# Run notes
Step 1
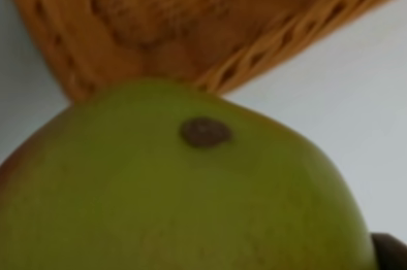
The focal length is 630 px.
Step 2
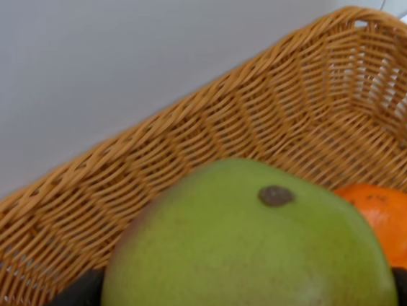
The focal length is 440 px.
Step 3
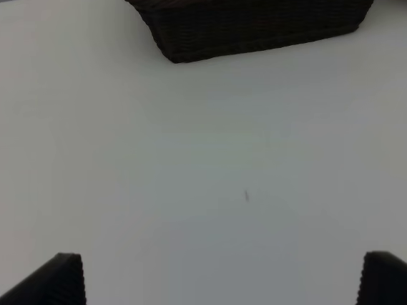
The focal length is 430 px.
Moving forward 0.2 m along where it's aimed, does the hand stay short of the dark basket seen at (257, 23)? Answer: Yep
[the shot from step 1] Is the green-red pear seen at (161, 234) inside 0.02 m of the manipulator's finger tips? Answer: Nope
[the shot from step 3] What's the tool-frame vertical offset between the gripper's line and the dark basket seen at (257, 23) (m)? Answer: Offset is 0.028 m up.
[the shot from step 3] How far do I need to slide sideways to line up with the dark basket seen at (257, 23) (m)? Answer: 0.048 m right, more or less.
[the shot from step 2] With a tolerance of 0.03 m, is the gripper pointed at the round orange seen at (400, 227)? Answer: Nope
